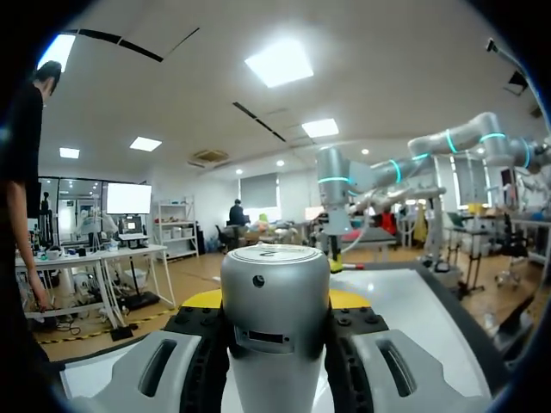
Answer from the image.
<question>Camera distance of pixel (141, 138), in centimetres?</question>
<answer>Looks like 249.7cm.</answer>
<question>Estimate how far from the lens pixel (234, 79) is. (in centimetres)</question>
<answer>Estimated at 173.2cm.</answer>
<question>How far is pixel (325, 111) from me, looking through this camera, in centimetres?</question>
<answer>The camera is 259.3cm from pixel (325, 111).</answer>
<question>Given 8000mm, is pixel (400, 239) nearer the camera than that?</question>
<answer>Yes.</answer>
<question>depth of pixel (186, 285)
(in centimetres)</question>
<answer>247.7cm.</answer>
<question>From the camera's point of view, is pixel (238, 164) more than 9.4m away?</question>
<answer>No.</answer>
